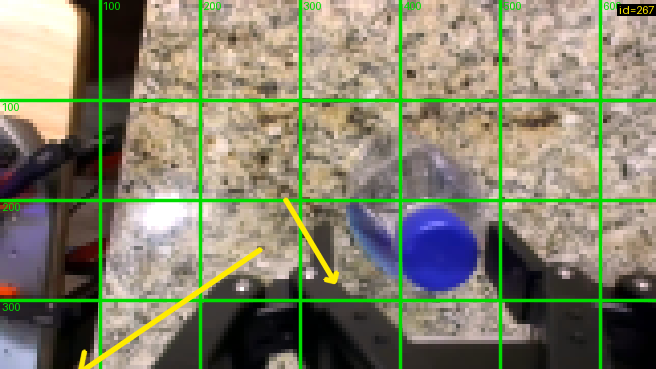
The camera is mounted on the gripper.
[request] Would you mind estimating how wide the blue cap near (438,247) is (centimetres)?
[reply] roughly 2.9 centimetres
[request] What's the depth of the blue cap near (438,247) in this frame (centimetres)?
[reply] About 15.5 centimetres.
